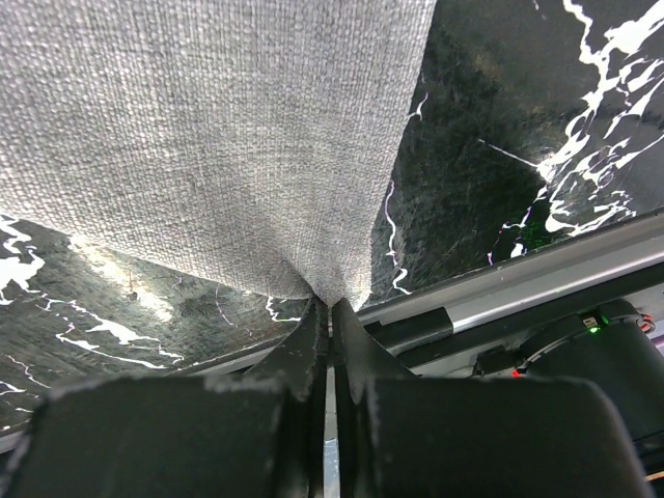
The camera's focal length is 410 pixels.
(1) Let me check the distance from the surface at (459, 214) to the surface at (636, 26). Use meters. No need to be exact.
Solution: approximately 0.06 m
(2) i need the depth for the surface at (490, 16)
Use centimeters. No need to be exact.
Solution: approximately 8 cm
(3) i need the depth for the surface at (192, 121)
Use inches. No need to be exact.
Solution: approximately 3 in
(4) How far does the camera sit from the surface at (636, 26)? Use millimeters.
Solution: approximately 93 mm
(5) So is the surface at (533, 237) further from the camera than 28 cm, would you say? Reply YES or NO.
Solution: NO
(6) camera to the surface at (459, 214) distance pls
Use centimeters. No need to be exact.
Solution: approximately 13 cm
